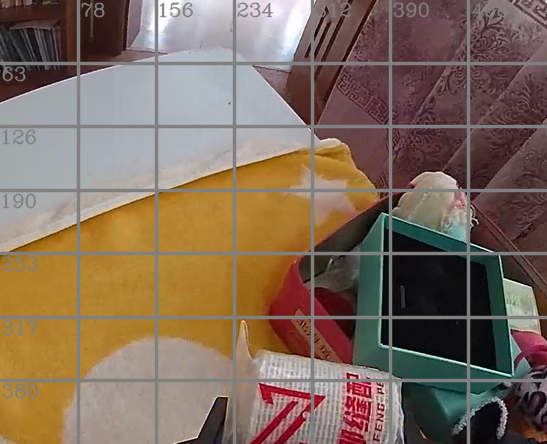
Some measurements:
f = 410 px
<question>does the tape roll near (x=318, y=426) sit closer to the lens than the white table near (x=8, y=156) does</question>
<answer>yes</answer>
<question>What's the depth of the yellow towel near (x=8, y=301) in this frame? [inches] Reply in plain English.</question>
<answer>That's 9.1 inches.</answer>
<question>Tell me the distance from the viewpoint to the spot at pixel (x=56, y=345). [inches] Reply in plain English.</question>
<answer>It's about 8.7 inches away.</answer>
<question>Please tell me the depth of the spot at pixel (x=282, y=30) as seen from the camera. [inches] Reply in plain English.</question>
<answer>About 88.0 inches from the camera.</answer>
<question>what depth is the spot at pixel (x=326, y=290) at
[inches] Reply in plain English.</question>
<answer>Maybe 9.4 inches.</answer>
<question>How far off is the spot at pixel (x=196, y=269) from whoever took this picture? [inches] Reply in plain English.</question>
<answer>Around 10.8 inches.</answer>
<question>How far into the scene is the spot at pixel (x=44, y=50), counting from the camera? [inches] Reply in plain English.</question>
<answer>It's about 54.6 inches away.</answer>
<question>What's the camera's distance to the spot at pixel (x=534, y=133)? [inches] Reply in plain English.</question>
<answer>13.6 inches, roughly.</answer>
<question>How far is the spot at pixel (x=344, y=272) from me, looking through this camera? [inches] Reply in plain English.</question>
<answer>The spot at pixel (x=344, y=272) sits about 9.9 inches away.</answer>
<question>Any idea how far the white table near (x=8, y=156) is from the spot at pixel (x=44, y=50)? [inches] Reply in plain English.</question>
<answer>57.2 inches or so.</answer>
